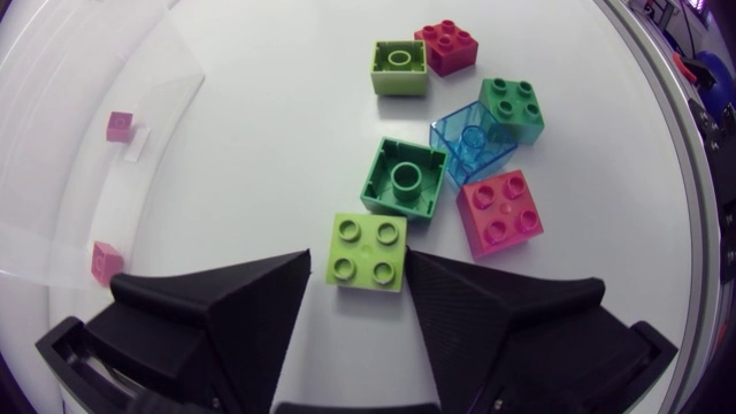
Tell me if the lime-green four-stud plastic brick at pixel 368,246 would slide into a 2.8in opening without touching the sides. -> yes
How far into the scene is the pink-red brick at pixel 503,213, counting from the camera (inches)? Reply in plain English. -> I'd estimate 3.9in.
